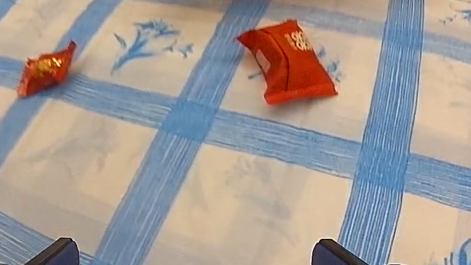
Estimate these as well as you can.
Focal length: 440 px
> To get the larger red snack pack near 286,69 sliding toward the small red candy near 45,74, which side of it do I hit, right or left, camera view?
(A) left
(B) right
B
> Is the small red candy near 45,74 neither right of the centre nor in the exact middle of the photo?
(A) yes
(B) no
A
